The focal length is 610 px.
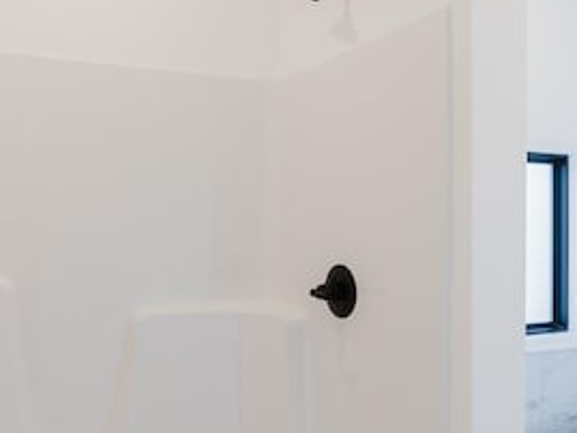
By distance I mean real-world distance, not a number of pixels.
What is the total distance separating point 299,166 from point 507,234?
749mm

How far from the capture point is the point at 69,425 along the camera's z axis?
169 centimetres

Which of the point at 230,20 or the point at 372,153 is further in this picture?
the point at 230,20

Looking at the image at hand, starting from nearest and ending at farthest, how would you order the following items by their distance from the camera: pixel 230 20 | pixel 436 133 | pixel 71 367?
pixel 436 133, pixel 71 367, pixel 230 20

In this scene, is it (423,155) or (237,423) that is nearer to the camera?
(423,155)

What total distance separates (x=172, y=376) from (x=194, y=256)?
1.22 feet

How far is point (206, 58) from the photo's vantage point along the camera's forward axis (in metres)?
1.97

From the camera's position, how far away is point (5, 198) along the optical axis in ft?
5.40

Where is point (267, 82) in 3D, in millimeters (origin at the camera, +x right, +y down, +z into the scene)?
(-79, -441, 2036)

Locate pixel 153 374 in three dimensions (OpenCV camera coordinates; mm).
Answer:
(-408, 470, 1787)

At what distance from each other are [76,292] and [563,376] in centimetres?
241

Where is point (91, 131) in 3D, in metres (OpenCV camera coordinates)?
(-0.59, -0.25, 1.77)

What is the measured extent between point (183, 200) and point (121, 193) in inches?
7.8

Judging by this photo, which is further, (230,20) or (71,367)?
(230,20)

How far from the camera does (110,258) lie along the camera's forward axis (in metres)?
1.78

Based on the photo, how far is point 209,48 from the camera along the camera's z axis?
6.47 feet

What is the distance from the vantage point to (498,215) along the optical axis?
129cm

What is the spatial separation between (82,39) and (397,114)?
3.18 feet

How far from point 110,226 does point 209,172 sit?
36 cm

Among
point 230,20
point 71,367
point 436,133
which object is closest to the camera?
point 436,133

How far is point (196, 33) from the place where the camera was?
1953mm

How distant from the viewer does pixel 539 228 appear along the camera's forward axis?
329 centimetres

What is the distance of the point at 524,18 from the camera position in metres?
1.33
